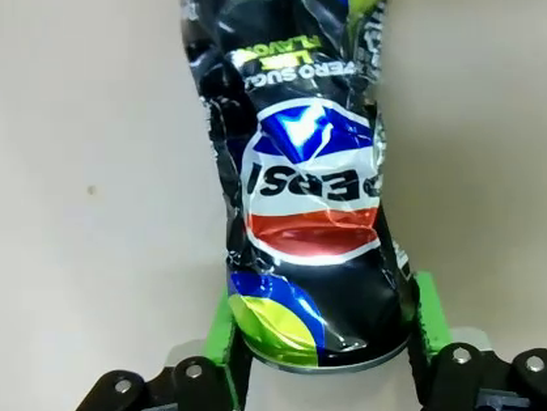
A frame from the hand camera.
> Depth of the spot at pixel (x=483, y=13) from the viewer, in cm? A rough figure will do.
13 cm
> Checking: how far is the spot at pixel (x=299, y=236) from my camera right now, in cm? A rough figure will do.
11 cm
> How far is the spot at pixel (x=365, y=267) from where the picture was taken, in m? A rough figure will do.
0.11 m
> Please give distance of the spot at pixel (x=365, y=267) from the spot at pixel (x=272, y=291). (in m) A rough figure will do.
0.02 m
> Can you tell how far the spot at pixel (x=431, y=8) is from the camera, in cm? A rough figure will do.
14 cm
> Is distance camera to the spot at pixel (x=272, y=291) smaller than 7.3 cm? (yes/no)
no
